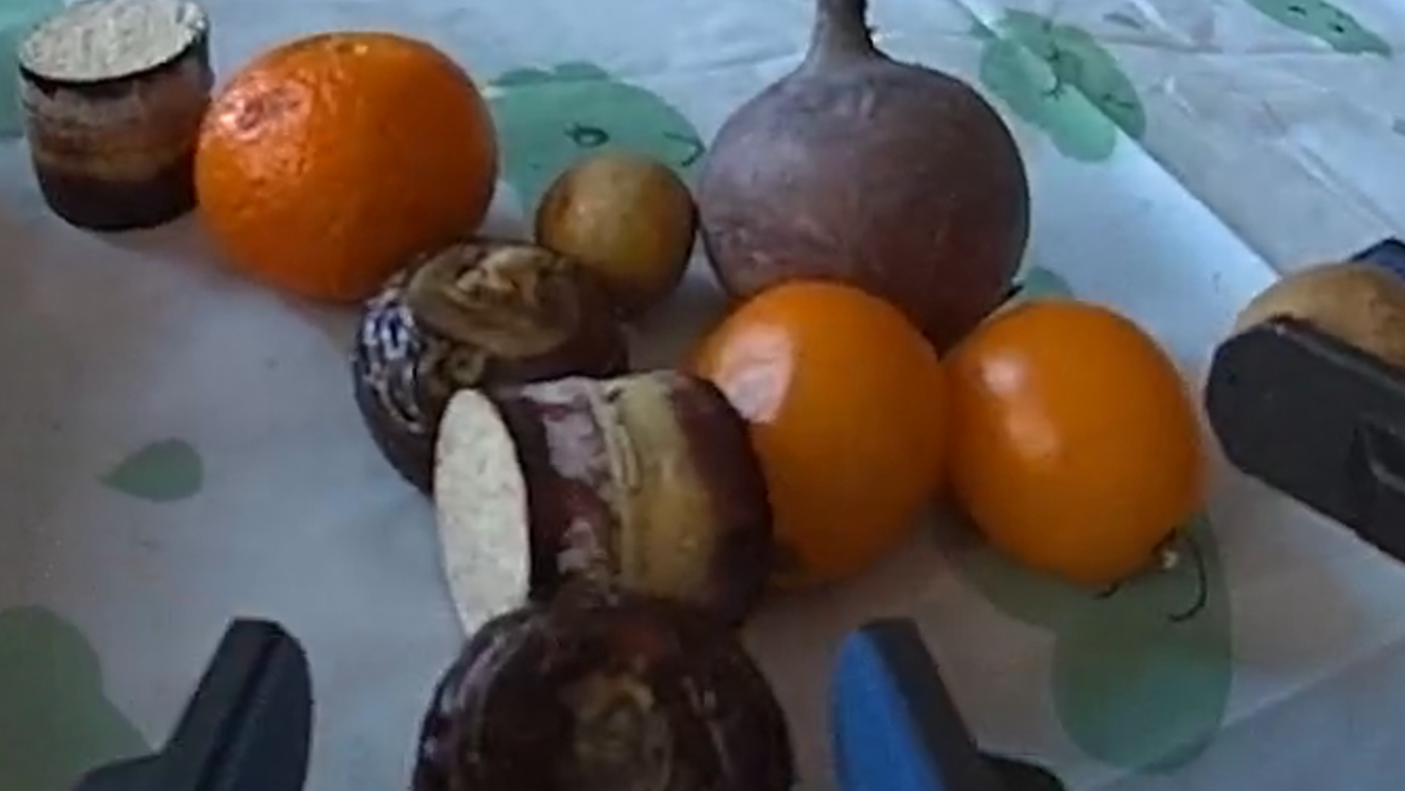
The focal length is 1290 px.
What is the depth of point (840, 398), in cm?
15.3
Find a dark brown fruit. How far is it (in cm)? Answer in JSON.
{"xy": [598, 743], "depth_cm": 11.2}
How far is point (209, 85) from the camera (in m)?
0.208
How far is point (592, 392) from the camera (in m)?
0.143
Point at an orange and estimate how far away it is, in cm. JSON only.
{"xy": [341, 154], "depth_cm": 18.1}
